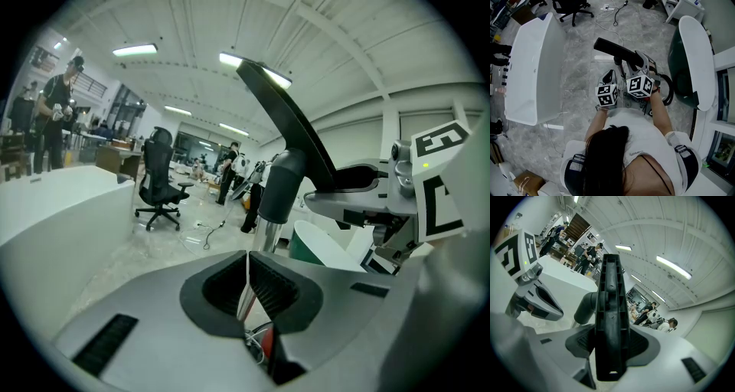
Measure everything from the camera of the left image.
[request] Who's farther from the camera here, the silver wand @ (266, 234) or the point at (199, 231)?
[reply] the point at (199, 231)
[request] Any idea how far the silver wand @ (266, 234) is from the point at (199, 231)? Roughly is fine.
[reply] 162 centimeters
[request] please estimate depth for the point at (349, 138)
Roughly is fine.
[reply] 151 centimeters
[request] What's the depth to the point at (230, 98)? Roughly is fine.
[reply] 273 centimeters
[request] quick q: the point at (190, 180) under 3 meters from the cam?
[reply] no
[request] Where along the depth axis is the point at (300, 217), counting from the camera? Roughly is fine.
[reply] 181 centimeters
